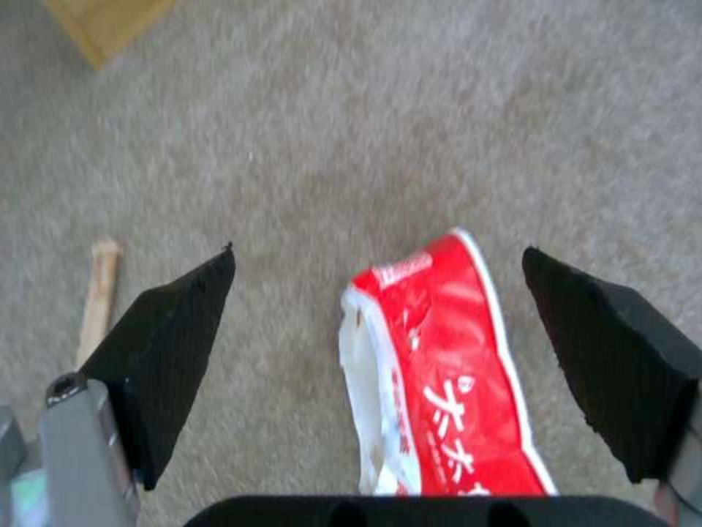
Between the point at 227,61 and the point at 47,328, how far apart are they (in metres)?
0.272

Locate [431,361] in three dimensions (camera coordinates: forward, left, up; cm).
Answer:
(22.0, -4.9, -4.6)

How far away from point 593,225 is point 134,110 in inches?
18.52

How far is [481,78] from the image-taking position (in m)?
0.328

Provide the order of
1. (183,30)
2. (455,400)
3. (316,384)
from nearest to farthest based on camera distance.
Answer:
1. (455,400)
2. (316,384)
3. (183,30)

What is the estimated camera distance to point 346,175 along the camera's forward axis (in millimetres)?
321

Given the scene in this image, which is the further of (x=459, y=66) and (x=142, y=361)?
(x=459, y=66)

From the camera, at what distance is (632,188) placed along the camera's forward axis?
26.7cm

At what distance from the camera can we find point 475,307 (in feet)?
0.761

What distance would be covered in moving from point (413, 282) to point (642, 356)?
0.161 m

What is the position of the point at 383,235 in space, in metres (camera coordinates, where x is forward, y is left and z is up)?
(0.295, -0.026, 0.017)

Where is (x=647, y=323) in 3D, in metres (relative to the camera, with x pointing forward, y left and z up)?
(0.081, -0.068, -0.010)

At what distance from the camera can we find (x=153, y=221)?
1.144ft

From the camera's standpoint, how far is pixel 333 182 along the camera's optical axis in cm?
32.2

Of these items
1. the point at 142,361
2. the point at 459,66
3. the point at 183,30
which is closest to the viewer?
the point at 142,361

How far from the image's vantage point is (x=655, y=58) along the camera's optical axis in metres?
0.299

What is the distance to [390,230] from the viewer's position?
0.295 metres

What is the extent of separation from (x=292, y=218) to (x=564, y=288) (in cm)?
24.6

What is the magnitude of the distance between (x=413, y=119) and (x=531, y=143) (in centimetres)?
10.2

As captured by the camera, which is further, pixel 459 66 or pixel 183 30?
pixel 183 30

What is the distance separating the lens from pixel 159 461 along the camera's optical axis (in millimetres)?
78

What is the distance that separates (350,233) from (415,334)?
0.103 meters

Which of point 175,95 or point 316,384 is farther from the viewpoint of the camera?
point 175,95
